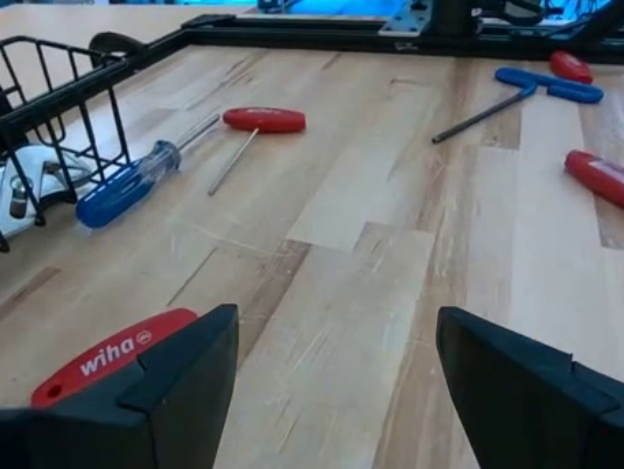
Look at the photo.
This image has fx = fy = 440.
Query: If the screwdriver located at (134, 179) were pushed directly away from the centre of the photo, which way would it move in the image, left or right?
Result: Left
Query: If this image were rotated 180 degrees, which side of the gripper would the metal shaft located at (228, 166) be on, right or left?
Result: Right
Query: Is the screwdriver located at (134, 179) neither left of the centre nor in the exact middle of the photo?
Result: No
